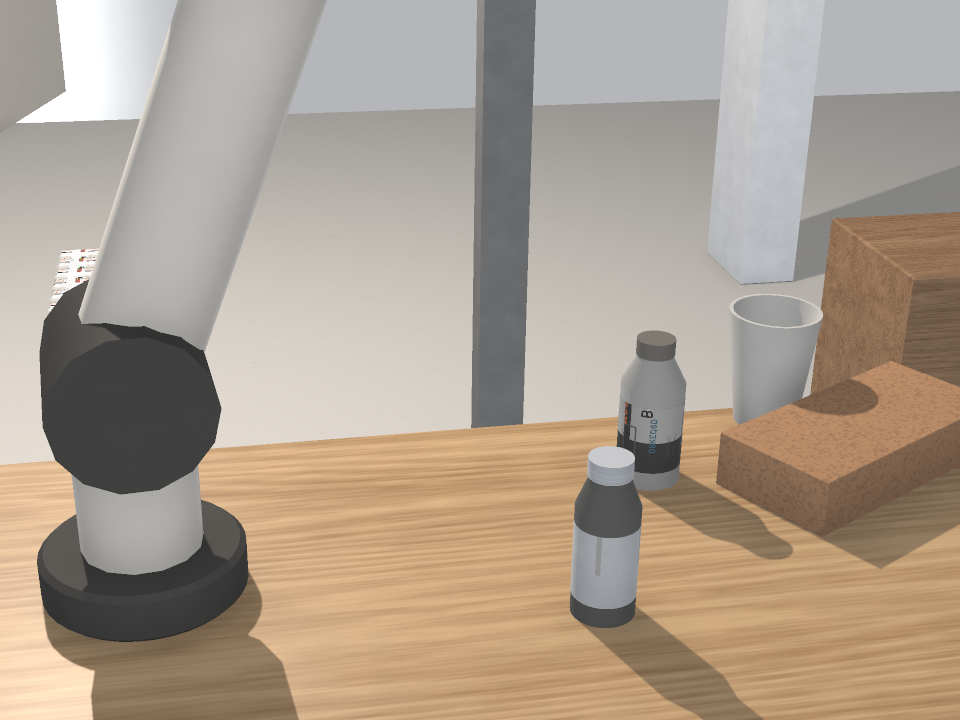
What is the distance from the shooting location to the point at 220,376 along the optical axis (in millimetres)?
3121

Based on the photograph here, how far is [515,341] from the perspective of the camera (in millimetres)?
2395

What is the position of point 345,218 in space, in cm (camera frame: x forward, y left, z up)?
(415.8, 40.2, 42.3)

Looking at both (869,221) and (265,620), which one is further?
(869,221)

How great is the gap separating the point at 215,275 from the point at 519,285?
4.995ft

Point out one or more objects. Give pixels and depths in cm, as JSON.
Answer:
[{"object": "box", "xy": [845, 447], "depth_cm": 106.0}]

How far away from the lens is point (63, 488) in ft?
3.536

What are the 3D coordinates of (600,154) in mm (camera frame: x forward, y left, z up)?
(4844, -419, 715)

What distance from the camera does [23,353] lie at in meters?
3.220

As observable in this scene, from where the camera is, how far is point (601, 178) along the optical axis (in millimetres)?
4578

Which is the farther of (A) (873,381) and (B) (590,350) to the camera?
(B) (590,350)

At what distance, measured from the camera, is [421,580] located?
0.967 m

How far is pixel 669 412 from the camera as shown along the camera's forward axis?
3.487ft

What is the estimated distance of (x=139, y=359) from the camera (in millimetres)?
829

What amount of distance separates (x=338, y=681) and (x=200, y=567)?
0.413 ft

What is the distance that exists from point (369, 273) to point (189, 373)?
2905mm

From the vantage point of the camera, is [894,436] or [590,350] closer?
[894,436]

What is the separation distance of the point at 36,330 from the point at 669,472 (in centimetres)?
256.8
